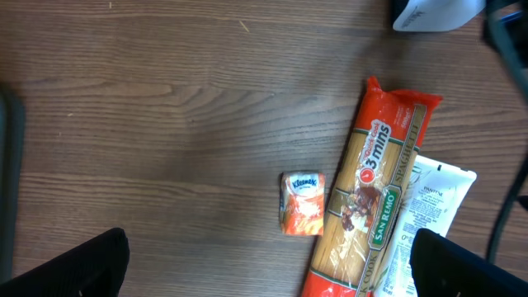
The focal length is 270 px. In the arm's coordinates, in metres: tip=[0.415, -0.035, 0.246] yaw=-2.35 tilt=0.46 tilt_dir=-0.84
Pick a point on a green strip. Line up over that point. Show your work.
Green strip: pixel (322, 275)
Spot straight below the gripper: (257, 175)
Offset right in the image ≈ 0.079 m
Offset up in the image ≈ -0.119 m
Image right, in the arm's axes = (cos(yaw), sin(yaw)) = (cos(-2.35), sin(-2.35)) = (-0.703, -0.711)
Image up, in the arm's axes = (-sin(yaw), cos(yaw)) = (0.711, -0.703)
Move = offset right × image right + offset up × image up = 0.079 × (-0.703, -0.711) + (-0.119) × (0.711, -0.703) = (-0.140, 0.027) m
New position = tip + move = (0.415, -0.035) + (-0.140, 0.027) = (0.275, -0.008) m
Distance to move = √((-0.140)² + 0.027²) = 0.143 m
Already lined up (within 0.02 m)? 0.143 ≥ 0.02, so no
